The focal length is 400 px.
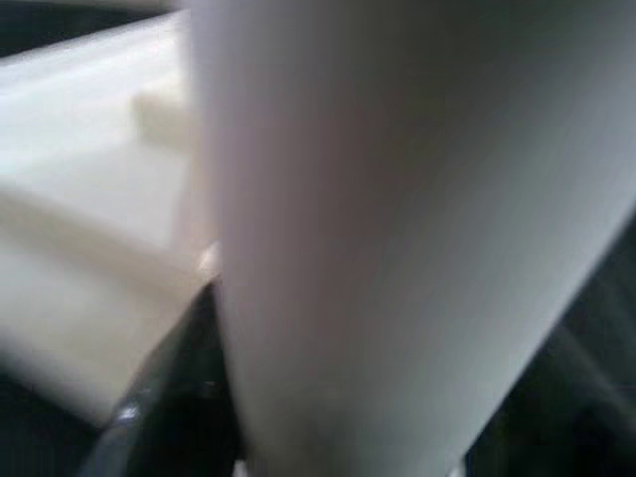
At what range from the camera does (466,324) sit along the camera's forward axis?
57 millimetres

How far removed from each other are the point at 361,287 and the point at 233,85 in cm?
3.1

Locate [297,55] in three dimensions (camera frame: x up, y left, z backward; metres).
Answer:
(0.019, 0.002, -0.043)

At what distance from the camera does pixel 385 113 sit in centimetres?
4.3

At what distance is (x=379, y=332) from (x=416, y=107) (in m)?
0.03

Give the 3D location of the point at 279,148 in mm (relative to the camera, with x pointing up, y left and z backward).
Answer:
(10, 5, -48)

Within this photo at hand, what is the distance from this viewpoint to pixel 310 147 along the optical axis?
0.05m

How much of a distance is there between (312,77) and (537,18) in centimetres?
2.2

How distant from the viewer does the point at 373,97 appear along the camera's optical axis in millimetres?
42

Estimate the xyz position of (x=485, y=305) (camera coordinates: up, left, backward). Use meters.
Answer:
(-0.010, -0.023, -0.055)

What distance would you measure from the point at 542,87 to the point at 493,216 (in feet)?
0.05

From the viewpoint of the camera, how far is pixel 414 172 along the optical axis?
4.5 centimetres

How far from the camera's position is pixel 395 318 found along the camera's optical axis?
0.183 feet

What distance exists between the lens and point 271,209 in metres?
0.05

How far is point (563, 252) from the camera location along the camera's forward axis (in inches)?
2.19

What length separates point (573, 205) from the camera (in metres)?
0.05

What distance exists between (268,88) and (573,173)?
0.04m

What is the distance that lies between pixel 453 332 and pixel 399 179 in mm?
25
